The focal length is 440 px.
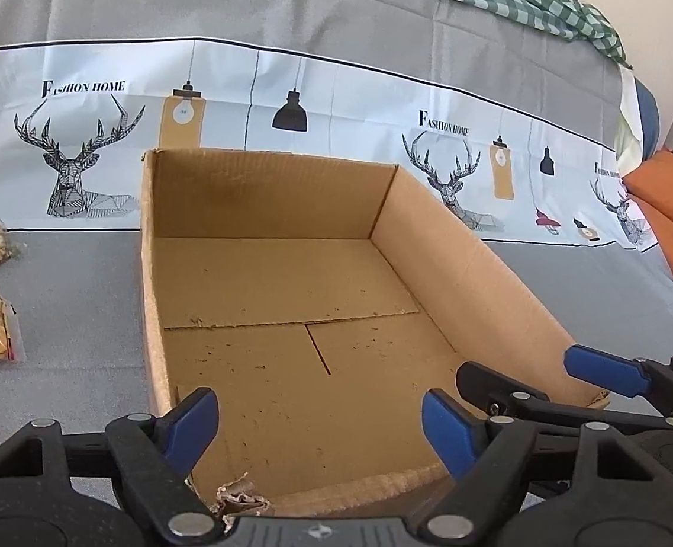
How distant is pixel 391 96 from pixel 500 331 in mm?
494

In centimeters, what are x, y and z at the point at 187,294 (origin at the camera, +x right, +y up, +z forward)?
(-13.5, -1.8, 38.4)

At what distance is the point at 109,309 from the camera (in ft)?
1.24

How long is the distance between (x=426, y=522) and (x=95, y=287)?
1.375ft

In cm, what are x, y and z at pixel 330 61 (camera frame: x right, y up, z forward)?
(-0.7, 33.6, 64.3)

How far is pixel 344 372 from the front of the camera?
1.200 ft

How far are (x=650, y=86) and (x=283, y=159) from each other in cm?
158.3

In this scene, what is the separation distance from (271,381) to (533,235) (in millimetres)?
642

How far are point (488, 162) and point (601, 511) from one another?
2.799 feet

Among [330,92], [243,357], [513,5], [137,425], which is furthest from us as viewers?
[513,5]

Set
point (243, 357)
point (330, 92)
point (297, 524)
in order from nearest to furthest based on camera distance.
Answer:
point (297, 524), point (243, 357), point (330, 92)

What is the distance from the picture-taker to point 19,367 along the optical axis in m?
0.29

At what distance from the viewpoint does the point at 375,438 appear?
31.8 centimetres

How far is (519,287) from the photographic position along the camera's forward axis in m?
0.35

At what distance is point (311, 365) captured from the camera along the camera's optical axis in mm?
362

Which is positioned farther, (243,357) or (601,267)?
(601,267)

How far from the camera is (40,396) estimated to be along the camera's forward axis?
0.28m

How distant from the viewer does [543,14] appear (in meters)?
0.78

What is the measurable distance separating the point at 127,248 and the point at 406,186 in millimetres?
321

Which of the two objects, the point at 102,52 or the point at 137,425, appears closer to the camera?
the point at 137,425

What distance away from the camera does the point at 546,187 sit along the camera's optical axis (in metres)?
0.91

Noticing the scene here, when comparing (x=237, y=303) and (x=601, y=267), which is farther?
(x=601, y=267)

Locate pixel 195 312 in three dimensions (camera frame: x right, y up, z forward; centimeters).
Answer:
(-12.3, -3.4, 37.0)
